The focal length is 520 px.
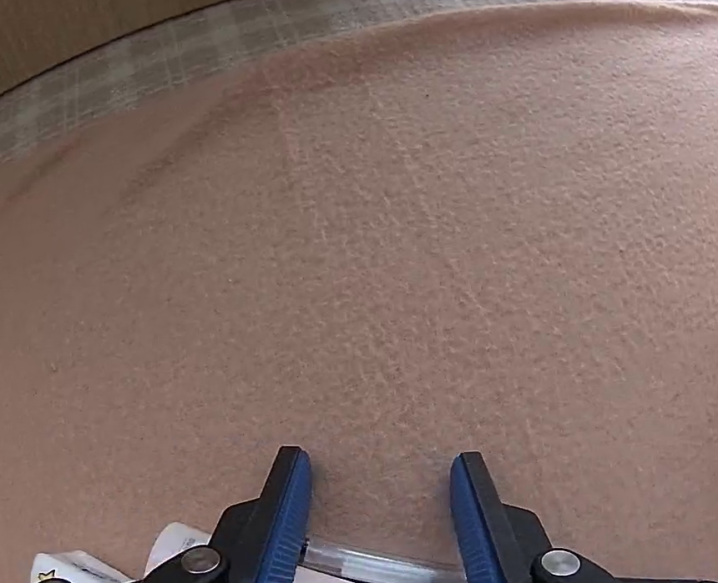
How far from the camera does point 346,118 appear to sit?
0.175m

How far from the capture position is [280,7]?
0.210 metres

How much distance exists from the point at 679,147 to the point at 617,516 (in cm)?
14.1

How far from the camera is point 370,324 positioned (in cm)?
14.5

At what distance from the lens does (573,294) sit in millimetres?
146

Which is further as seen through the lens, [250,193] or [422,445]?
[250,193]

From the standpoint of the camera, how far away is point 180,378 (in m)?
0.140

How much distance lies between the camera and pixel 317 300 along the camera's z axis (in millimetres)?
148

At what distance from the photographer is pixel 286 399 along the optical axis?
0.449 ft

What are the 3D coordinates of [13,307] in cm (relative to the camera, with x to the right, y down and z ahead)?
(-12.1, 0.3, 15.2)

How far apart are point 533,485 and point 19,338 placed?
168 mm

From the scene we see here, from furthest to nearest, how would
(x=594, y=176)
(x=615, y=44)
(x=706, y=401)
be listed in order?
(x=615, y=44)
(x=594, y=176)
(x=706, y=401)

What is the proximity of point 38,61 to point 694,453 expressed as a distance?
31.1 cm

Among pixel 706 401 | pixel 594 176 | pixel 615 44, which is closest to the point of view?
pixel 706 401

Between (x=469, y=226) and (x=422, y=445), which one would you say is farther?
(x=469, y=226)

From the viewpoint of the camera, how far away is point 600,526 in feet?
0.390

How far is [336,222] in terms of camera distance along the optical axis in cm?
15.8

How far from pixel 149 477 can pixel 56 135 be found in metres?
0.148

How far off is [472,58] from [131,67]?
0.146 meters

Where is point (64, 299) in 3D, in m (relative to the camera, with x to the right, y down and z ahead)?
(-0.098, 0.001, 0.152)

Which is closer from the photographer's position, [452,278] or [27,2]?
[452,278]

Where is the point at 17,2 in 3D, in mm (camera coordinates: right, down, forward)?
(-156, -135, 170)

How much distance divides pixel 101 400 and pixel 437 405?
0.098m
